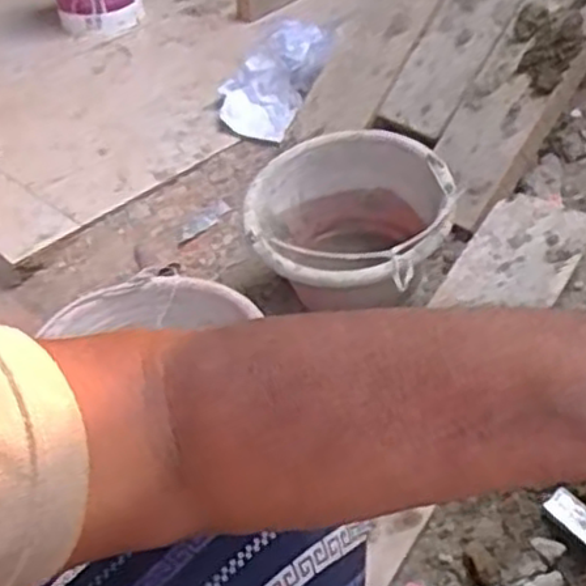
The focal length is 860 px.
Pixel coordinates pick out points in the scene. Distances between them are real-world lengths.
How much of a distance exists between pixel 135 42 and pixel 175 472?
161.8 centimetres

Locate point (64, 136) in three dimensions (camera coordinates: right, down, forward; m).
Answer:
(-0.391, -0.267, 1.490)

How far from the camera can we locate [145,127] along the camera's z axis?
1.465m

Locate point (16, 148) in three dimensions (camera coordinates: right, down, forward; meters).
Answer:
(-0.469, -0.244, 1.470)

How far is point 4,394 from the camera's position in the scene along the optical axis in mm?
298

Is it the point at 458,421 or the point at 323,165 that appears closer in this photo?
the point at 458,421

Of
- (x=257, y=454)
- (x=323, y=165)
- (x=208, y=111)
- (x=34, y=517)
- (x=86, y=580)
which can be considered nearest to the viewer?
(x=34, y=517)

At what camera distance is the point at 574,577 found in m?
0.807

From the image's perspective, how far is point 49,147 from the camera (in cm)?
147.9

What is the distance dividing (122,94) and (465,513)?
1.044 m

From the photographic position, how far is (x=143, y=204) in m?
1.338

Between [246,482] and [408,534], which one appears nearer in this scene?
[246,482]

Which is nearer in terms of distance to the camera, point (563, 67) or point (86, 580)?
point (86, 580)

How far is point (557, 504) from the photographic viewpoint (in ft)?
2.766

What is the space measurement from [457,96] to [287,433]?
0.954 metres

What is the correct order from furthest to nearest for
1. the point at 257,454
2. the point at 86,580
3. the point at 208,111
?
the point at 208,111
the point at 86,580
the point at 257,454

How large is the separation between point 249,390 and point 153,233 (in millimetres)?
990

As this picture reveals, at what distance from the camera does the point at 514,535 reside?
0.838 metres

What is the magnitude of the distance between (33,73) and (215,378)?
154.5 cm

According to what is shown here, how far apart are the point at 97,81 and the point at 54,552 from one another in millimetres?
1458

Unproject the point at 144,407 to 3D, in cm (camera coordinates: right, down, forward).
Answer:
(-5.7, 4.4, 32.5)

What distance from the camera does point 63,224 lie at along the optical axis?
1.302m

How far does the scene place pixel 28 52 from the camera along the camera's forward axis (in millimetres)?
1790
